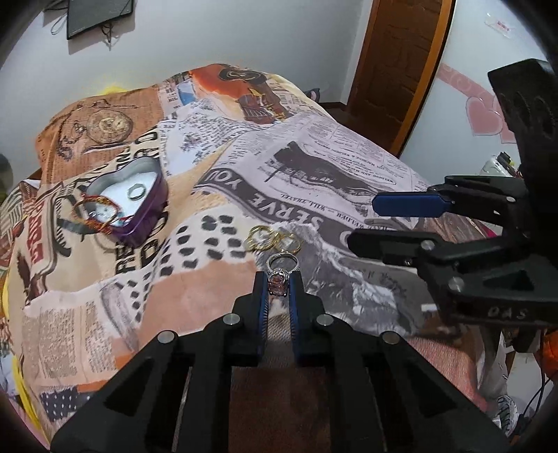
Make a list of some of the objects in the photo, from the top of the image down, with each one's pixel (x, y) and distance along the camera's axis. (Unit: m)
- purple heart-shaped box: [134, 233], 0.165 m
- gold ring: [269, 243], 0.151 m

